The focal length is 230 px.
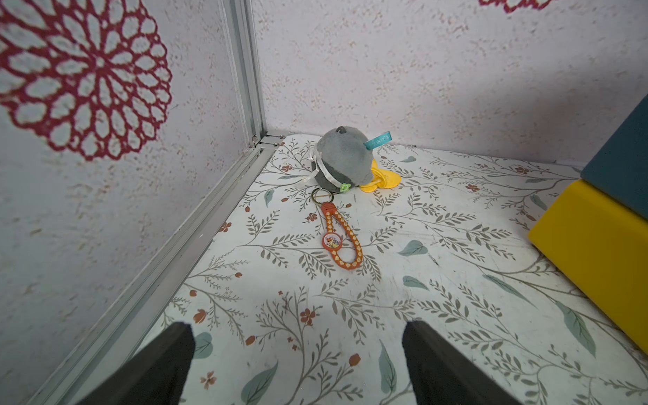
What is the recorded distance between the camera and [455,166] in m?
0.36

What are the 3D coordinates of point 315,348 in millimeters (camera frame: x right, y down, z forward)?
(-8, 107, 184)

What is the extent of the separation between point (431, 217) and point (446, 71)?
0.753ft

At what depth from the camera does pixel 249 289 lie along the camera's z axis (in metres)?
0.22

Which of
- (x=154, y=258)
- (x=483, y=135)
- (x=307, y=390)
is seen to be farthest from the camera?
(x=483, y=135)

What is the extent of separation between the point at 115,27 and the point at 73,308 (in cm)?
25.8

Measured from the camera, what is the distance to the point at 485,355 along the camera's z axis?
0.616 ft

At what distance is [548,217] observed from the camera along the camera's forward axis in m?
0.24

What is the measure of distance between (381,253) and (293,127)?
334 mm

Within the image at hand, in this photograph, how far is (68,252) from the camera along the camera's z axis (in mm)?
196

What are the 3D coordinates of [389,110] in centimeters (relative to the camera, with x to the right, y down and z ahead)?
(11.3, -15.2, 42.3)

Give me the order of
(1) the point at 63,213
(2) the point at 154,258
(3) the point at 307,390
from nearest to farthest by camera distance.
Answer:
(3) the point at 307,390, (1) the point at 63,213, (2) the point at 154,258

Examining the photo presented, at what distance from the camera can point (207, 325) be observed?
19.3 centimetres

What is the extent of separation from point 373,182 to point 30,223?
0.34 m

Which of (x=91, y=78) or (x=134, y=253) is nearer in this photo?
(x=91, y=78)

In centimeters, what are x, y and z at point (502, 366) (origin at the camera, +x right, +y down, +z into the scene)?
(12.9, 11.2, 18.3)

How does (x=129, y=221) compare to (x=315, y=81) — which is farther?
(x=315, y=81)

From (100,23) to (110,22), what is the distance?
0.01m

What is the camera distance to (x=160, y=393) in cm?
7.3

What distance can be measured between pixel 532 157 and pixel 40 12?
0.62 meters

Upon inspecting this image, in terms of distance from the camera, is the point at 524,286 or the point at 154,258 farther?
the point at 154,258

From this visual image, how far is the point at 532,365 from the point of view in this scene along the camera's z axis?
0.608 ft

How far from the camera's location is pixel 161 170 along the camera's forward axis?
0.910 ft
